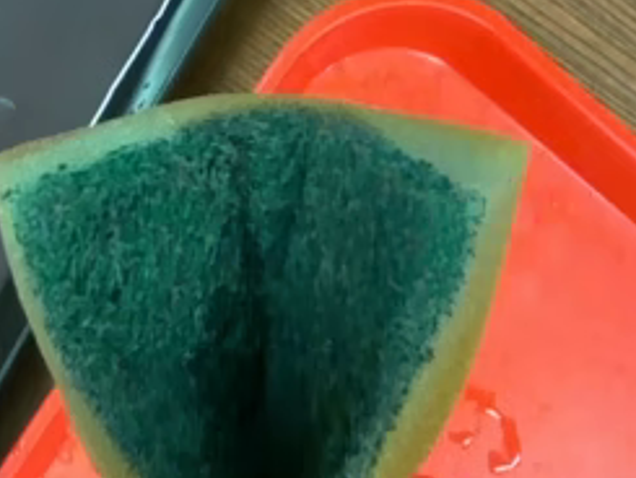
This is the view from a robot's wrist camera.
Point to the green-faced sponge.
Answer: column 250, row 302
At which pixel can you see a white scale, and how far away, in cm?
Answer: Not in the image.
